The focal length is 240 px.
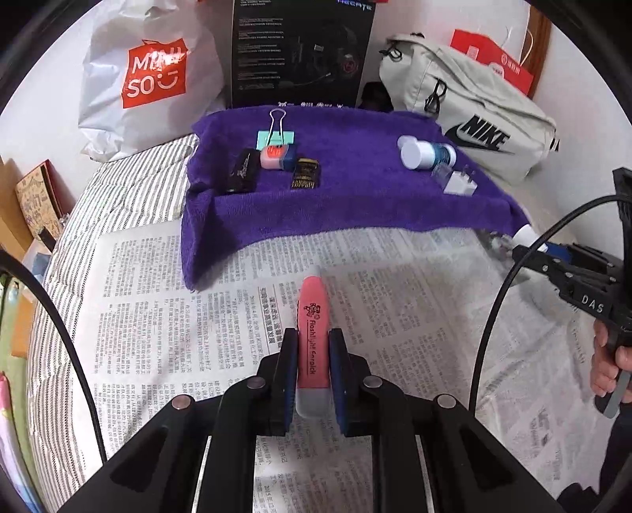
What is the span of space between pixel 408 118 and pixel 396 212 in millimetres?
243

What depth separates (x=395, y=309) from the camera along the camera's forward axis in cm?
15.6

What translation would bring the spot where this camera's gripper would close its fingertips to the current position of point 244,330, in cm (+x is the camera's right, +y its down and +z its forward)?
(-4.0, -0.1, 0.8)

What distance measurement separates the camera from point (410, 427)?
0.06m

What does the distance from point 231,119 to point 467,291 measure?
32.2 centimetres

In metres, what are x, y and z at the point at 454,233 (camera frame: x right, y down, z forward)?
(0.142, -0.041, 0.210)

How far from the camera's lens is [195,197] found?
0.14m

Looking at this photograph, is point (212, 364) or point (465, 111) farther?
point (465, 111)

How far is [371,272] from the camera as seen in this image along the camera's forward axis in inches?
6.78

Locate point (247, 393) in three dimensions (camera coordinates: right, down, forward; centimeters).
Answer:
(-2.2, 4.0, 7.2)

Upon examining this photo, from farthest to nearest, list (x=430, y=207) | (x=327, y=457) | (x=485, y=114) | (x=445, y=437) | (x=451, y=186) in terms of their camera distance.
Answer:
(x=485, y=114) > (x=451, y=186) > (x=430, y=207) > (x=327, y=457) > (x=445, y=437)

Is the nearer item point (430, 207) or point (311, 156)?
point (430, 207)

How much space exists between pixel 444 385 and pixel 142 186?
33.4cm

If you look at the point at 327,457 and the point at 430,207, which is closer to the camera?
the point at 327,457

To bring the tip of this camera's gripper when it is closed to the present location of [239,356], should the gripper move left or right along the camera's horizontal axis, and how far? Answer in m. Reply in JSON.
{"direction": "left", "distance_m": 0.042}

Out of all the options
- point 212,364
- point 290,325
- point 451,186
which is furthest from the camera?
point 451,186

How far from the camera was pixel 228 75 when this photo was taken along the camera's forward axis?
0.838ft

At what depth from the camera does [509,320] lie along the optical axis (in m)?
0.16

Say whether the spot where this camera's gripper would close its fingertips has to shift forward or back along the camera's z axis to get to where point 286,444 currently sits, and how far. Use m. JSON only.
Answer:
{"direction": "back", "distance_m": 0.029}

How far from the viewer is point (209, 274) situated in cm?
15.7

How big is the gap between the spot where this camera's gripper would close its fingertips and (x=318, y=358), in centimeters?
2.0

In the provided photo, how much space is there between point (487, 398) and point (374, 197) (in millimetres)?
168

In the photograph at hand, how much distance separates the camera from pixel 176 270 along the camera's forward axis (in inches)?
6.06

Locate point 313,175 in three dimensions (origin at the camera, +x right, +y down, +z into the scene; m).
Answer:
(0.001, -0.090, 0.208)

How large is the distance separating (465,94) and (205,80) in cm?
39.6

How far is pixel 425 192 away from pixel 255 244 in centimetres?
14.3

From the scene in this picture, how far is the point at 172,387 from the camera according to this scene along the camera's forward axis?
11.0 cm
